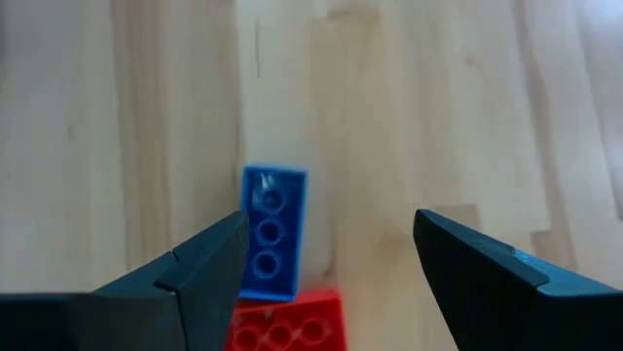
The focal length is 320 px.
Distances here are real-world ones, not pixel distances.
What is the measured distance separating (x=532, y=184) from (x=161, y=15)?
0.797ft

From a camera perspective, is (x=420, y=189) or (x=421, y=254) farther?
(x=420, y=189)

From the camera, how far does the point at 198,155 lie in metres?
0.180

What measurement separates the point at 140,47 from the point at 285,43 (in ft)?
0.279

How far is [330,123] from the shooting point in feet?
0.607

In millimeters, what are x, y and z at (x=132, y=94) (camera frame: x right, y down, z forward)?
(-102, -46, 182)

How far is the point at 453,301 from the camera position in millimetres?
85

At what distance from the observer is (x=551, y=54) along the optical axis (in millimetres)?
196

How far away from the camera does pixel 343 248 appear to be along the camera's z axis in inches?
6.99

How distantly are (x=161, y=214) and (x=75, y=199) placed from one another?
4.8 centimetres

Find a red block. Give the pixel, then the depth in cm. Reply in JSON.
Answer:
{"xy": [289, 322], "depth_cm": 14.9}

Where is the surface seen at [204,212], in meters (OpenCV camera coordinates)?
(-0.059, 0.022, 0.176)

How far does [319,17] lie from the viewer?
0.192m

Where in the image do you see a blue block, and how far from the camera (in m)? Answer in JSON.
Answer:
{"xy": [271, 245], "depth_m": 0.153}

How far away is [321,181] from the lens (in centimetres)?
18.1

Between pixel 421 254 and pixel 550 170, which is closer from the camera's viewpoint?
pixel 421 254

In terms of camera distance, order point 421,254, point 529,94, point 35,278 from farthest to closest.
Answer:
point 529,94 > point 35,278 > point 421,254

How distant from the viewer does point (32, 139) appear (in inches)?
6.94

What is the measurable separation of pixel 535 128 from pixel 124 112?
0.799 ft
